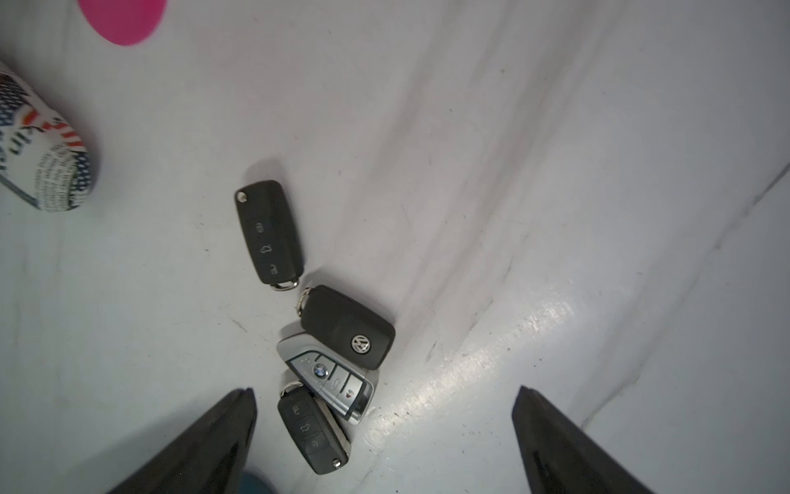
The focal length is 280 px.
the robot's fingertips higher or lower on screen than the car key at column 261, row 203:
lower
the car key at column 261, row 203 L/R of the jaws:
left
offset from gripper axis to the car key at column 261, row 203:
left by 7.9 cm, up by 3.4 cm
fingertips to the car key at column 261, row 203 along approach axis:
10.2 cm
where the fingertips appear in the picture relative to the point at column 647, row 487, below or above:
above
